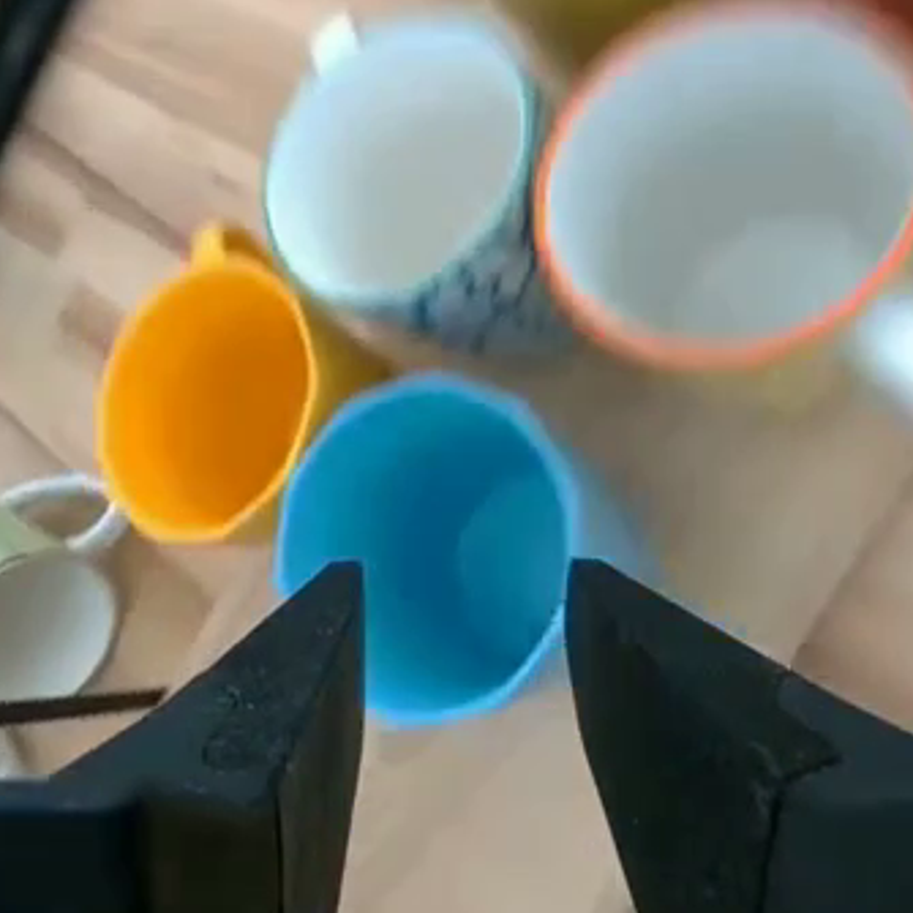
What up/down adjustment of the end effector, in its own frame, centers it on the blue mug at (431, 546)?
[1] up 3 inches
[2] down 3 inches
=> 2
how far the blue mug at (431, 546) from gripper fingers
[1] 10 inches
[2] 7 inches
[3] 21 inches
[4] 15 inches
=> 2
